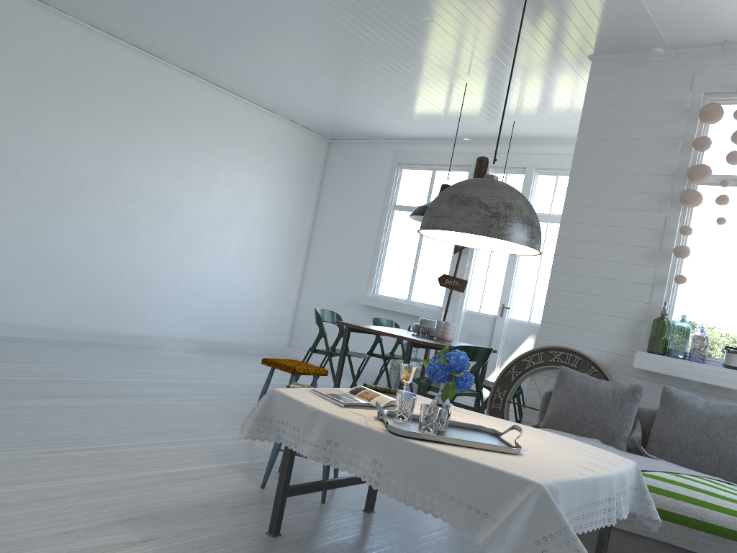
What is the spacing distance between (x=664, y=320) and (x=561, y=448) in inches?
189

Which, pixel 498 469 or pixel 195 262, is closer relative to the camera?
pixel 498 469

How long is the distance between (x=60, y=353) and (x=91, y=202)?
1970mm

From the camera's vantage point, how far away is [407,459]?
8.16 ft

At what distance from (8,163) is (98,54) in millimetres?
1680

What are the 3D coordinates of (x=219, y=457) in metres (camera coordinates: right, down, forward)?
(-0.98, 1.11, 4.20)

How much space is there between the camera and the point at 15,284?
7.16m

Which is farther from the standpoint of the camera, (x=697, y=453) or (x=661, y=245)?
(x=661, y=245)

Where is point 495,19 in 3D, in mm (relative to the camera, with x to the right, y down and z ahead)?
(1045, -2212, 5251)

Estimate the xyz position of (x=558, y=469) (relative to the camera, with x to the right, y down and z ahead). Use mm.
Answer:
(752, 715, 2520)

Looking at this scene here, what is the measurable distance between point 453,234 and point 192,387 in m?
3.95

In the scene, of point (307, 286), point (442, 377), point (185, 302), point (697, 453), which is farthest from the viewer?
point (307, 286)

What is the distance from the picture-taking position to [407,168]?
9688 millimetres

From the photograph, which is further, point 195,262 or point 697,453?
point 195,262

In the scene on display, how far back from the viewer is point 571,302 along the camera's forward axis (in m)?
5.44

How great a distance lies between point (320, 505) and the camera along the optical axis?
144 inches

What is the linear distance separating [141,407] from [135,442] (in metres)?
1.02

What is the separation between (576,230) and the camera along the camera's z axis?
5491mm

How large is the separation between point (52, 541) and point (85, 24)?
650 centimetres

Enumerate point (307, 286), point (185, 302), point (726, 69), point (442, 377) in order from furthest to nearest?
point (307, 286)
point (185, 302)
point (726, 69)
point (442, 377)

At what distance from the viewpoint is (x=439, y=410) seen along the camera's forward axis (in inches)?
103

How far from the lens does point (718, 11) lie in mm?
4499

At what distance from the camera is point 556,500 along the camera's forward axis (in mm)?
2285
